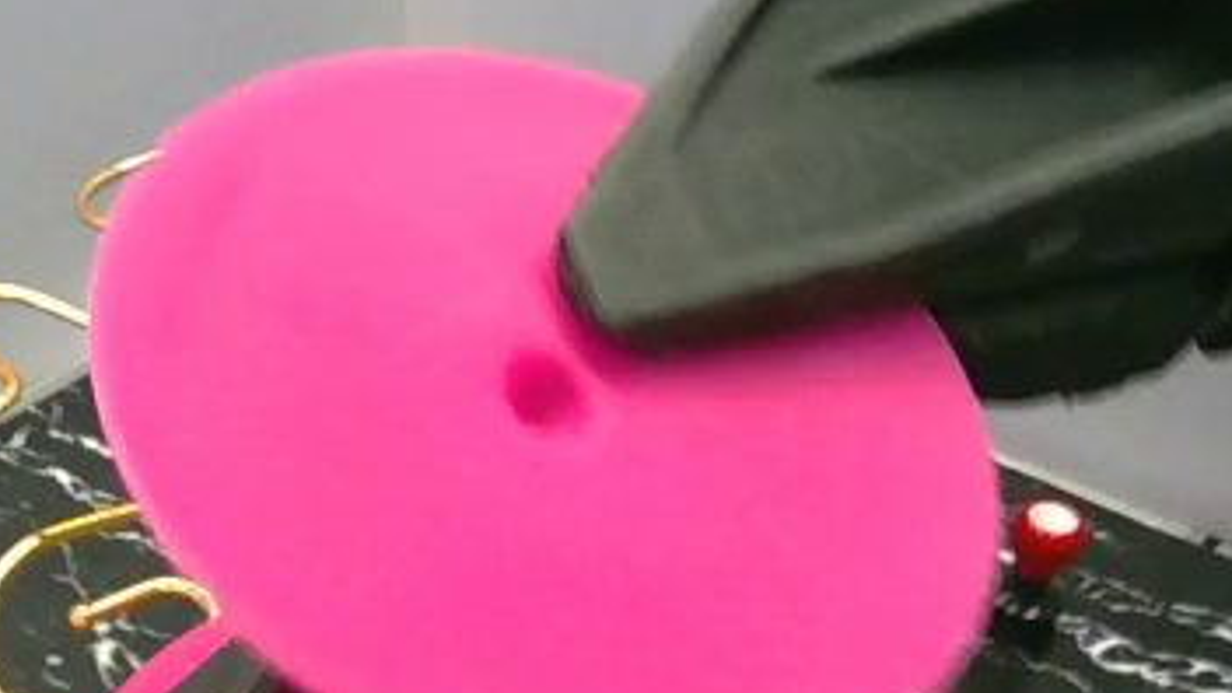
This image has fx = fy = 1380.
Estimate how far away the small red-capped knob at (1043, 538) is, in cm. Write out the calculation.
Real size ≈ 4.2 cm
Edges: (1016, 567), (1075, 507)
Size in the image = √((1075 - 1016)² + (567 - 507)²) = 84 px
Depth = focal length · real size / size in the image = 1380 · 4.2 / 84 = 69.0 cm
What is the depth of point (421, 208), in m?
0.116
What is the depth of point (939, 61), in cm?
13.0
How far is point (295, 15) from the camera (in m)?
0.982
